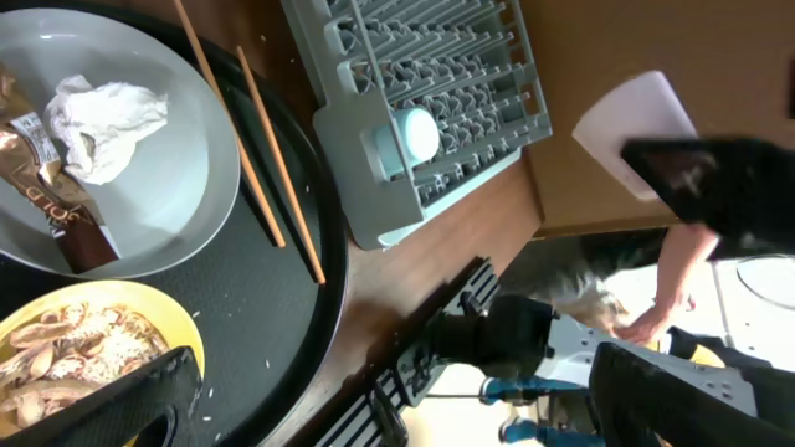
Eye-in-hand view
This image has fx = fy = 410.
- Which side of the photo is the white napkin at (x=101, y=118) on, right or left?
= left
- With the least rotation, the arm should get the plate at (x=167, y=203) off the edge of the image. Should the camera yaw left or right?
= right
